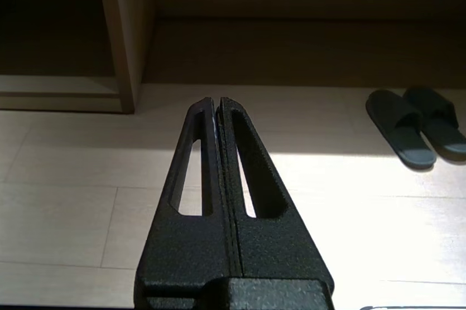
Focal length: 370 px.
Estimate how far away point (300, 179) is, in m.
0.886
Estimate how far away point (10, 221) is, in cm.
82.6
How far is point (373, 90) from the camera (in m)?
1.094
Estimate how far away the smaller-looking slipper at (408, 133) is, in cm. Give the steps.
Real span ≈ 26.2 cm
Opposite edges: (376, 90), (432, 165)
Span in pixels = √((432 − 376)² + (165 − 90)²) = 94 px
Distance = focal length × real span ÷ span in pixels = 370 × 26.2 ÷ 94 = 103.1 cm
